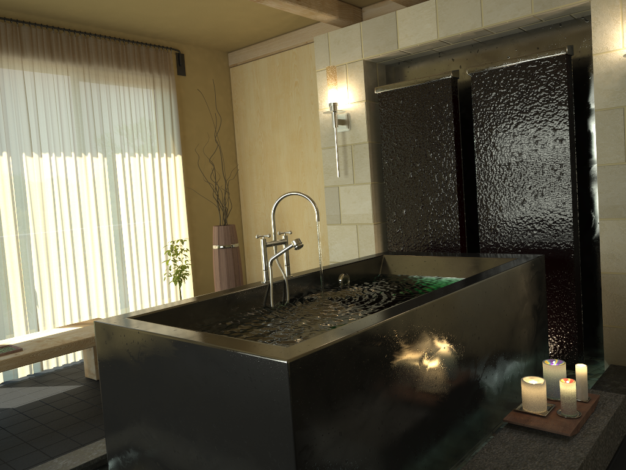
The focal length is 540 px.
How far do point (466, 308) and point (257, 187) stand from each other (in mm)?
3393

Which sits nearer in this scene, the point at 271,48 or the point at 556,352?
the point at 556,352

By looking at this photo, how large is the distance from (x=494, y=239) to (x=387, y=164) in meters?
0.96

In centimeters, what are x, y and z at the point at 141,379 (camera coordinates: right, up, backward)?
(-62, -55, -197)

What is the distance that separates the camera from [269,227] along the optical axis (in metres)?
5.33

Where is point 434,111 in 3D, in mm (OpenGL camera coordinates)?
(839, 795, -3729)

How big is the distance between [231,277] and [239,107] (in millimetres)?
1899

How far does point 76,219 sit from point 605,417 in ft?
12.3

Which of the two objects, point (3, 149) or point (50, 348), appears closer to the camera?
point (50, 348)

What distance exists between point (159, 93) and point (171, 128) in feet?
1.05

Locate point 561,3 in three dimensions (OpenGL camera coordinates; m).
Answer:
(1.44, 1.29, -3.13)

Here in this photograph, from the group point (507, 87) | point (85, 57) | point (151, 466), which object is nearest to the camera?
point (151, 466)

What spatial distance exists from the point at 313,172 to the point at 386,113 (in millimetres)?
1118

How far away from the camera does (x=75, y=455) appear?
8.14ft

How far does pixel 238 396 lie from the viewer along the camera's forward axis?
162cm

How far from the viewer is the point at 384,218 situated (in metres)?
4.25

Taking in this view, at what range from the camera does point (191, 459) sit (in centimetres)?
181

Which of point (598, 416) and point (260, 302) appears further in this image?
point (260, 302)

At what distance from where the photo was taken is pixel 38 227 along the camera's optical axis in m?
4.01

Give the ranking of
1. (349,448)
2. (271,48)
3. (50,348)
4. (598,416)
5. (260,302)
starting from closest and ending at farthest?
(349,448)
(598,416)
(260,302)
(50,348)
(271,48)

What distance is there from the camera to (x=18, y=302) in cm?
390

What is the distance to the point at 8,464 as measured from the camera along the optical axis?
2.61 meters

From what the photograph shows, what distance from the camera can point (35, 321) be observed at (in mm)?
3993
